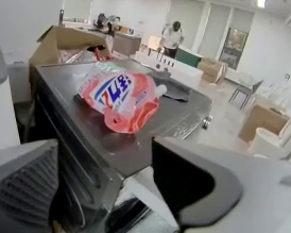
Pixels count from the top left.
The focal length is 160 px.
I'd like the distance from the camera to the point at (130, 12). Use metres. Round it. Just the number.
4.74
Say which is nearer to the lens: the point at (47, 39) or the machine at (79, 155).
machine at (79, 155)
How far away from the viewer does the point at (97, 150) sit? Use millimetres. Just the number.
330
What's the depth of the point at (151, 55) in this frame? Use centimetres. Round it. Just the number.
347
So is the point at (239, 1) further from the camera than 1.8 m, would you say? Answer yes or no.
Yes
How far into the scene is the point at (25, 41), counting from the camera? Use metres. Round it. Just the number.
1.04
